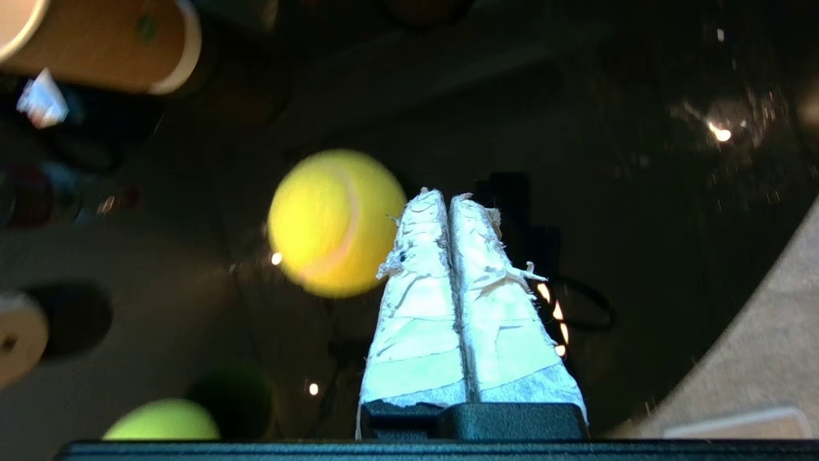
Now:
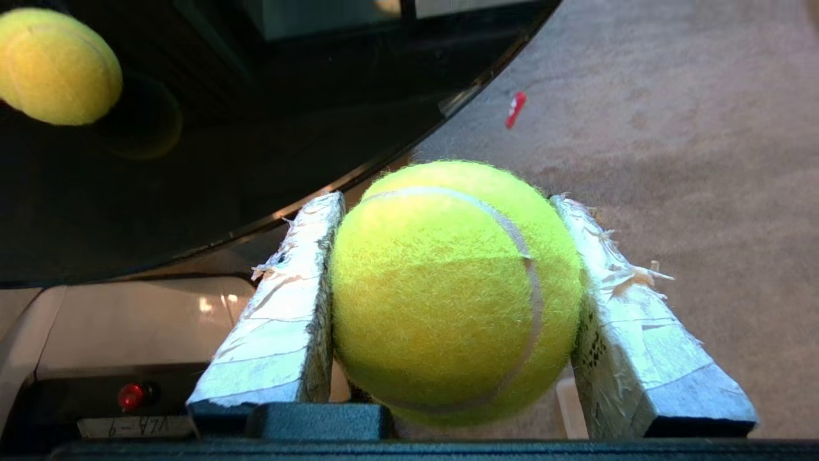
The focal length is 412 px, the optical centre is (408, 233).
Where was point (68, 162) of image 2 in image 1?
out of view
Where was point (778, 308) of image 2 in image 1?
out of view
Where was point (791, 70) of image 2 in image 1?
out of view
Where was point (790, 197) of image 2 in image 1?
out of view
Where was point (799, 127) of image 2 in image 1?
out of view
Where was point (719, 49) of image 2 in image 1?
out of view
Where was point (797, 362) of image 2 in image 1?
out of view
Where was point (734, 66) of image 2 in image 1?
out of view
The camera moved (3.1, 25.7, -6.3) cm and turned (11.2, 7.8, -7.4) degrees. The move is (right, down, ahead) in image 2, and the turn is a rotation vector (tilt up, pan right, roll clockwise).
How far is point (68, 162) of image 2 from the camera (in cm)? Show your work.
In image 1: out of view, so can't triangulate
Estimated depth ≈ 28.1 cm
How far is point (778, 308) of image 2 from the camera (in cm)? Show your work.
In image 1: out of view, so can't triangulate
Estimated depth ≈ 61.3 cm
